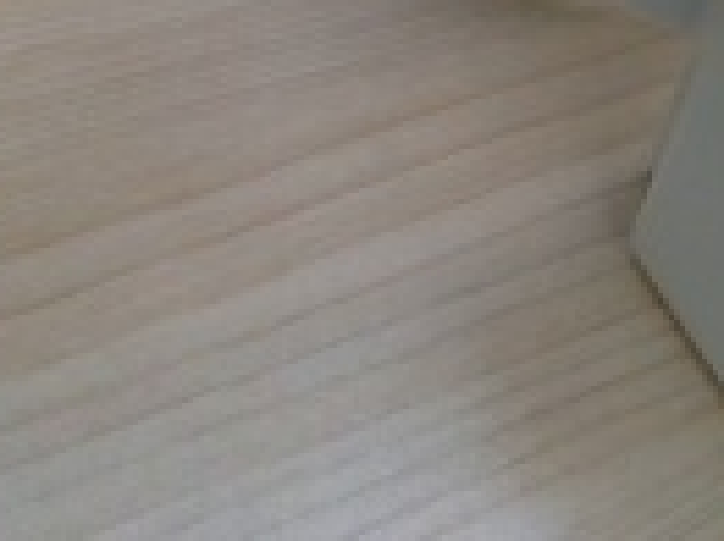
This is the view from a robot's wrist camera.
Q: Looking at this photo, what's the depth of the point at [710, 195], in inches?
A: 7.8
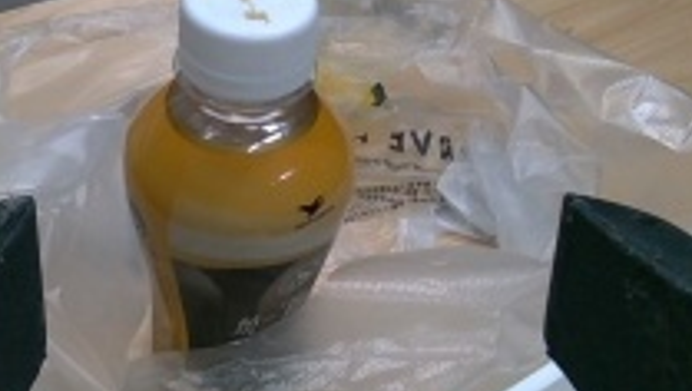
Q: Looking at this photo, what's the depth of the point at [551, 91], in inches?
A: 12.9
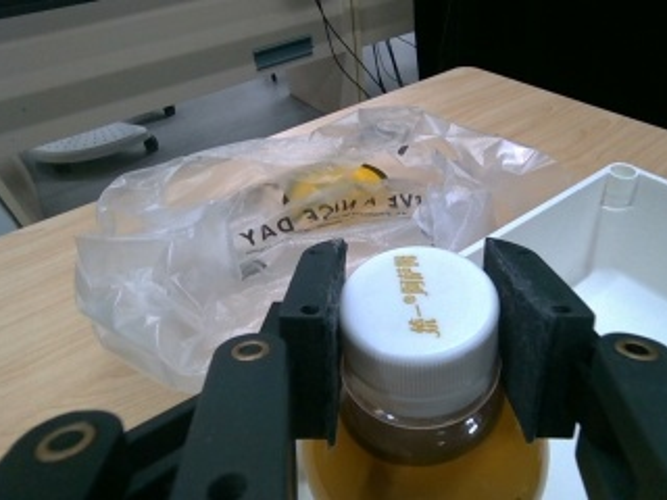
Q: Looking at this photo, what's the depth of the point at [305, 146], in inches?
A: 14.4
